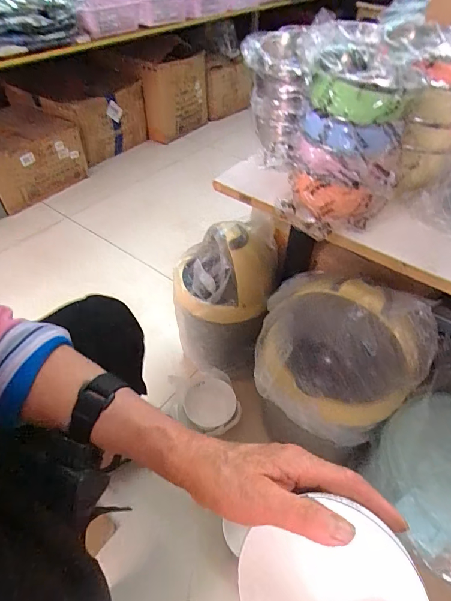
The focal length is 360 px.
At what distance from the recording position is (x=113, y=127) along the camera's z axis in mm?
1710

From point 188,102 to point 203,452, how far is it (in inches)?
80.29

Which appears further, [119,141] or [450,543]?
[119,141]

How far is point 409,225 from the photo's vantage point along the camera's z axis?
0.528 m

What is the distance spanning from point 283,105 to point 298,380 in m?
0.405

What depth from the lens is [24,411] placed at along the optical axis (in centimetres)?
29.8

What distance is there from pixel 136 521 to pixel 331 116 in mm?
738

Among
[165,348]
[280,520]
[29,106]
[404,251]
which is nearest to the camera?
[280,520]

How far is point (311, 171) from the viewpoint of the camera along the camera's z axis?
44.7 centimetres

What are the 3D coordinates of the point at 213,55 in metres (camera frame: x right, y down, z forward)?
(-0.060, -1.187, 1.755)

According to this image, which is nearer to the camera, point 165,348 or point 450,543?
point 450,543

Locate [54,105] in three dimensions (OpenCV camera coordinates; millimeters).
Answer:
(-707, -806, 1495)

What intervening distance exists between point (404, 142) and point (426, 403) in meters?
0.376

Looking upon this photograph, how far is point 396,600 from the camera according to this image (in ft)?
0.777

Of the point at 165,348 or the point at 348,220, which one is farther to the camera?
the point at 165,348

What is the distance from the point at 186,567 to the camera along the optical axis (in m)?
0.643

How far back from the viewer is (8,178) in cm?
131.0

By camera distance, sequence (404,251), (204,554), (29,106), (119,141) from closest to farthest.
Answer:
(404,251) → (204,554) → (29,106) → (119,141)

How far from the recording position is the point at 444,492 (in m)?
0.482

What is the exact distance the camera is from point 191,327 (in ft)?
2.526

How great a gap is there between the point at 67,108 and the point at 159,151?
17.40 inches

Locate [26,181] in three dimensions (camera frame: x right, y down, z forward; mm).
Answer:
(-755, -450, 1370)

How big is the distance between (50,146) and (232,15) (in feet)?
3.572
